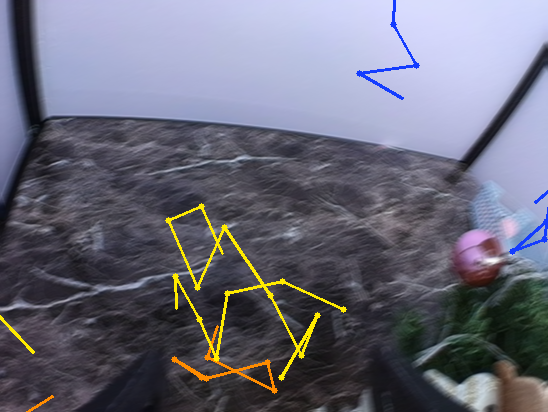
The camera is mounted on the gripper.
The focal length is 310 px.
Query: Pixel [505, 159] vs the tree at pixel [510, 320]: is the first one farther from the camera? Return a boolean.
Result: true
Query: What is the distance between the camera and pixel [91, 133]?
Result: approx. 43.9 cm
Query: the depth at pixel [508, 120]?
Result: approx. 75.2 cm
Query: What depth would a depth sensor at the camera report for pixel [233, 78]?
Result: approx. 52.1 cm
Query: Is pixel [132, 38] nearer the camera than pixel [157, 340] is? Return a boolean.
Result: false
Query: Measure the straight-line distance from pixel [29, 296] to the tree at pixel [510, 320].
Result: approx. 44.1 cm
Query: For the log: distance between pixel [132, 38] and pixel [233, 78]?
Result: approx. 19.6 cm
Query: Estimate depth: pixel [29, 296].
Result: approx. 25.3 cm
